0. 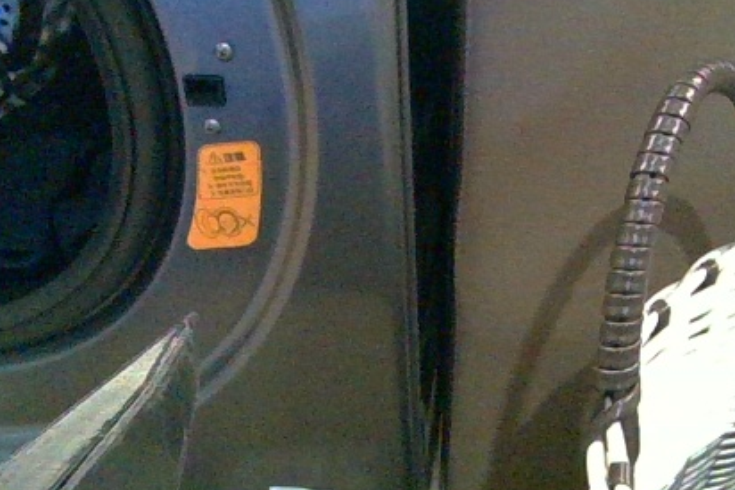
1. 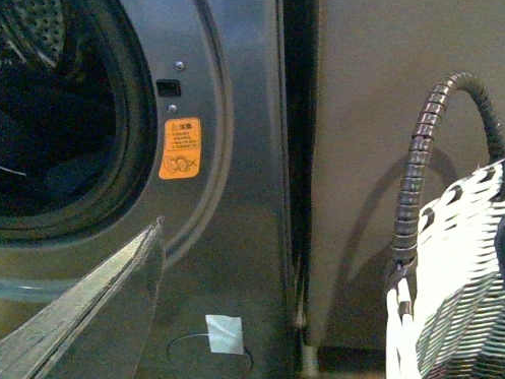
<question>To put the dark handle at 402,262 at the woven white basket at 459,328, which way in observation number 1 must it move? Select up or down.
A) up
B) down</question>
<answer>B) down</answer>
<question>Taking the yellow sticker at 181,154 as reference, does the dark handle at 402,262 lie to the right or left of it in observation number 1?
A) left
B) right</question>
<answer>B) right</answer>
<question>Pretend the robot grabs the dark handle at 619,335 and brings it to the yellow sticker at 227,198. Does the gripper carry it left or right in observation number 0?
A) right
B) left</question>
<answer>B) left</answer>
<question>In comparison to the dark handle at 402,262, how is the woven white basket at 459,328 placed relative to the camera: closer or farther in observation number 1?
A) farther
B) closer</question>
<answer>A) farther</answer>
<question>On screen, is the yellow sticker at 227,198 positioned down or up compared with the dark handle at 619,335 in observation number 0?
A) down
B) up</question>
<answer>B) up</answer>
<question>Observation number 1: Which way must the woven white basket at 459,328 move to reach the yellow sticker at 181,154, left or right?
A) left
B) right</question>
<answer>A) left</answer>
